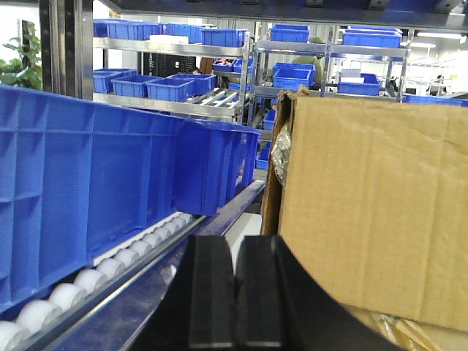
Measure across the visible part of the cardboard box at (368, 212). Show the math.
Real span ≈ 15.3 cm
Endpoints: (362, 308), (376, 101)
Span in pixels = sqrt((376 - 362)^2 + (308 - 101)^2) = 207 px
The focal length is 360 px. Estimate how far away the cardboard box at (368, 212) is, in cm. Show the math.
Distance = focal length * real span / span in pixels = 360 * 15.3 / 207 = 26.6 cm
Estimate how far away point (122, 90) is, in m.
2.340
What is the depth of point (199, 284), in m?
0.087
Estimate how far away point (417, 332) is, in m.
0.263
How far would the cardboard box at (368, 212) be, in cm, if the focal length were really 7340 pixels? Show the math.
Distance = focal length * real span / span in pixels = 7340 * 15.3 / 207 = 542.5 cm
